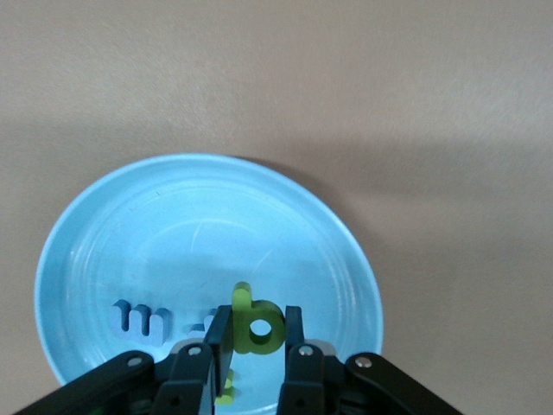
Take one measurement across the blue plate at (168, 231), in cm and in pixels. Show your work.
Real span ≈ 17.9 cm
Edges: (37, 276), (359, 248)
Span in pixels = √((359 − 37)² + (276 − 248)²) = 323 px
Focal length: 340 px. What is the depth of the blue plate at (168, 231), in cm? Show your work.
Distance from the camera = focal length × real span ÷ span in pixels = 340 × 17.9 ÷ 323 = 18.8 cm
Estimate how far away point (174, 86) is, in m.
0.186
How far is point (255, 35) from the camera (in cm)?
17.8
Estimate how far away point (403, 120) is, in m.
0.184
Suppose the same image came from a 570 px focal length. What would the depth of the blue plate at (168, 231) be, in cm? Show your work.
Distance from the camera = focal length × real span ÷ span in pixels = 570 × 17.9 ÷ 323 = 31.6 cm
